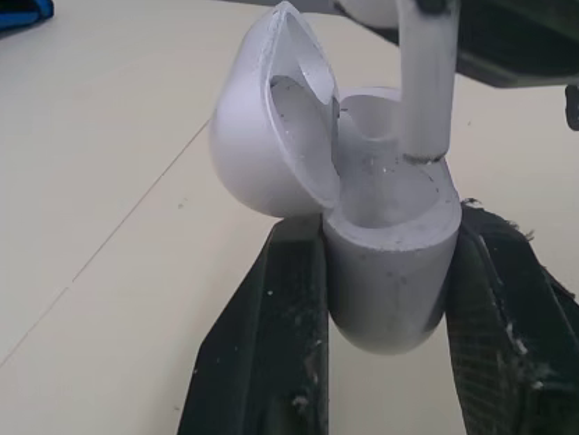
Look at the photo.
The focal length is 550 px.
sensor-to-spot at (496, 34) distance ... 2.3in
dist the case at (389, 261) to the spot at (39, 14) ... 21.9in
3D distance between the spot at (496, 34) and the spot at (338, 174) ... 1.3in
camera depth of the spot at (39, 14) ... 20.8in
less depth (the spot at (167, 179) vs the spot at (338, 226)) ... the spot at (338, 226)
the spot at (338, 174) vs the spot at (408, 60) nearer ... the spot at (408, 60)
